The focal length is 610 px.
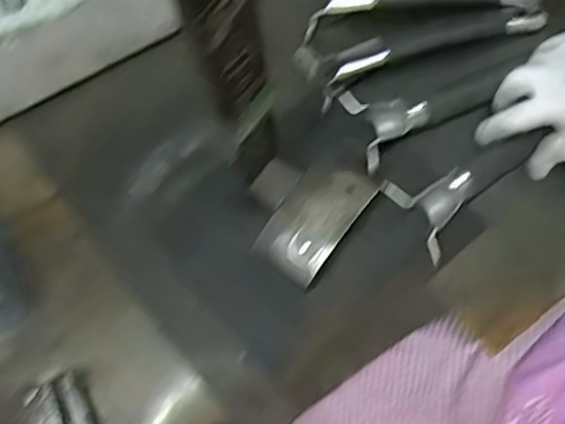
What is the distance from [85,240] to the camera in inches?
19.15

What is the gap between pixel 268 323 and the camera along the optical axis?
47.9cm

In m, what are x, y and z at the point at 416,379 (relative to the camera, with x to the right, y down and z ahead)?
(0.110, 0.138, 0.495)

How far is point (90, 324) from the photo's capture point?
1.588ft

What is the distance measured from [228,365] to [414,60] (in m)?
0.30

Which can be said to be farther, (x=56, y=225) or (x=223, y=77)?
(x=56, y=225)

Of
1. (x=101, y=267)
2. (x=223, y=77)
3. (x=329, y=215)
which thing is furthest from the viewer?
(x=101, y=267)

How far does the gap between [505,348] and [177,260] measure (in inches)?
10.64

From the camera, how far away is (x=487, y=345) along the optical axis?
46.9 centimetres

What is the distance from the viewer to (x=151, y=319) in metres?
0.48

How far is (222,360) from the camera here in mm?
473

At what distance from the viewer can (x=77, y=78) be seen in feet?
1.69

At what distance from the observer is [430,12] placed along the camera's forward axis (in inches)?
20.76

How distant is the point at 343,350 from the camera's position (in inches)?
18.55

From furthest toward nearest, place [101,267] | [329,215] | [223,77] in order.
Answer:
1. [101,267]
2. [329,215]
3. [223,77]

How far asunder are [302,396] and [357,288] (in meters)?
0.09

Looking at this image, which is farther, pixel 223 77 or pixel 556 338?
pixel 556 338

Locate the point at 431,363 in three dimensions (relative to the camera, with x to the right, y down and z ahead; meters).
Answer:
(0.120, 0.122, 0.487)

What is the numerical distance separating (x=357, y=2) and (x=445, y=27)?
8.0 cm

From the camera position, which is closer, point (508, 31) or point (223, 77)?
point (223, 77)

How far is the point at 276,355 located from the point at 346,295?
7.2cm

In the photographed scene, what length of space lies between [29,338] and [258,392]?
0.18 m

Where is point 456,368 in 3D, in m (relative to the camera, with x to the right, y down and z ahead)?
(0.139, 0.125, 0.480)
